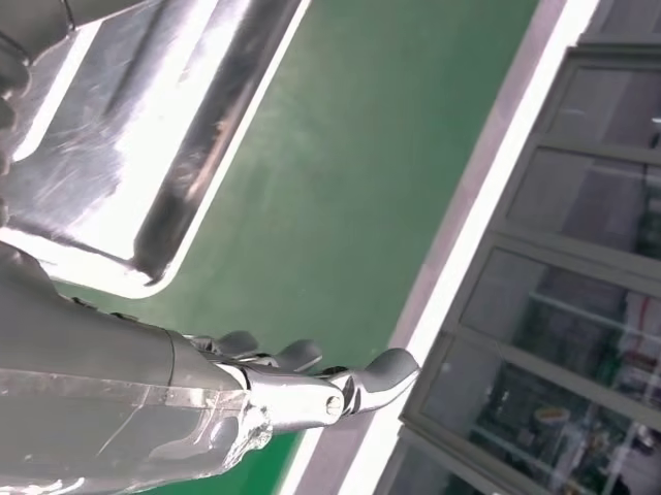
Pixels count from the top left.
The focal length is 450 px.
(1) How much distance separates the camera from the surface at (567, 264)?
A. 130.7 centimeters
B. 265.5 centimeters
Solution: B
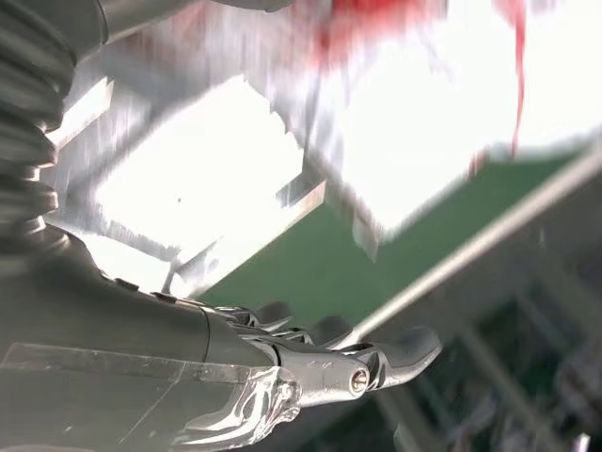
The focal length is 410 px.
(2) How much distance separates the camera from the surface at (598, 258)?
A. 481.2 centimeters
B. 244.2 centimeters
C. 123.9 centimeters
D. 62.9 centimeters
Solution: B
